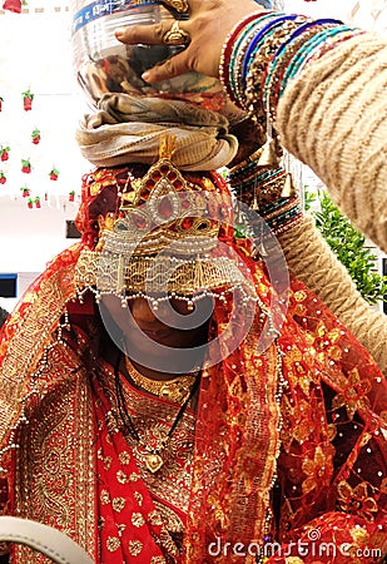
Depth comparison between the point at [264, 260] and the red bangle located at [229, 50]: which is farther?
the point at [264, 260]

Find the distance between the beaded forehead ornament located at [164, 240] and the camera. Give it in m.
around 1.41 meters

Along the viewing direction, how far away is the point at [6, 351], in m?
around 1.48 meters

